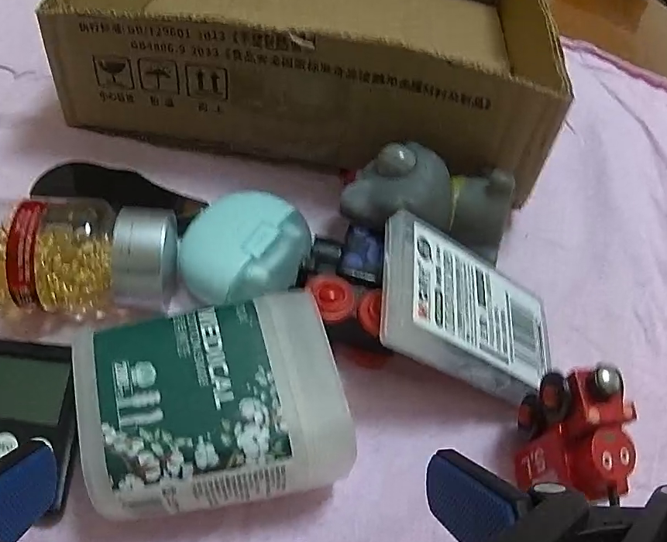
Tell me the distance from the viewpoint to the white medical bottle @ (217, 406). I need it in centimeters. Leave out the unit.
16.4
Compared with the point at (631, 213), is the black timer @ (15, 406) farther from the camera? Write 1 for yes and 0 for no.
0
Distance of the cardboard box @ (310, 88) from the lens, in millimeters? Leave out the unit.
248
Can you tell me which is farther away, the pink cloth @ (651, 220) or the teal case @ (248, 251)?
pink cloth
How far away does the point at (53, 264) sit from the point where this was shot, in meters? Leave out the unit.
0.191
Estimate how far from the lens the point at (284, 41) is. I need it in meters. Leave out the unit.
0.230
